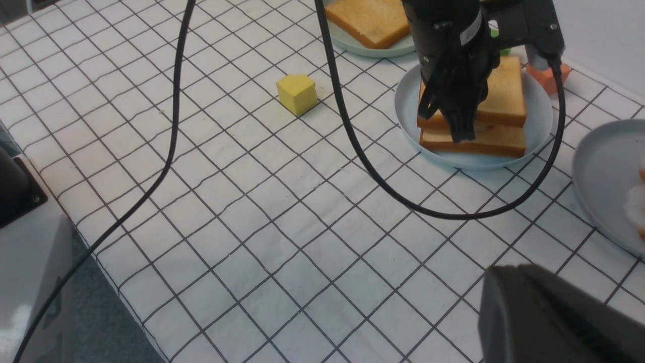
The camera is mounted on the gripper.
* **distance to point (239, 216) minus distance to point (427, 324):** 0.072 metres
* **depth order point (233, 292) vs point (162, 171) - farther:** point (162, 171)
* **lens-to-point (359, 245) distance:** 0.477 metres
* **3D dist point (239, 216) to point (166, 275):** 0.095 metres
